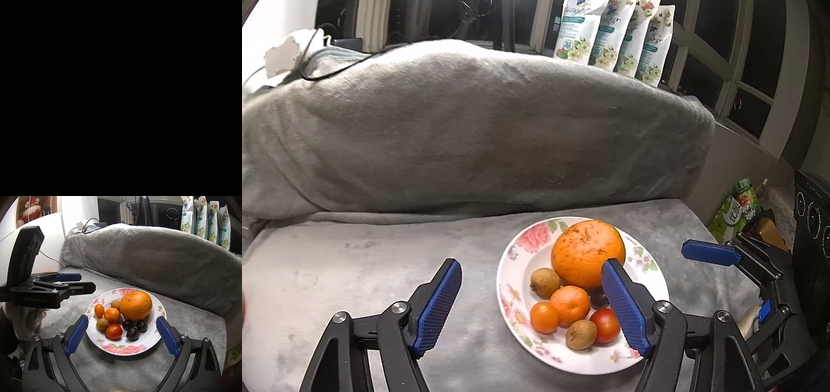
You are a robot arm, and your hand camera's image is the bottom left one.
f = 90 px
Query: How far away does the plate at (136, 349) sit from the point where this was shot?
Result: Approximately 5.3 inches.
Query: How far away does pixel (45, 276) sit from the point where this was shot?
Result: Approximately 5.2 inches.
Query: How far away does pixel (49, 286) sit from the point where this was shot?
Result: Approximately 3.5 inches.
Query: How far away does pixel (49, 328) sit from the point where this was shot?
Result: Approximately 7.5 inches.
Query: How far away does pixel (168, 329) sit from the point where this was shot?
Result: Approximately 3.2 inches.
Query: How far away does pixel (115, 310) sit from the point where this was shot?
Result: Approximately 7.7 inches.
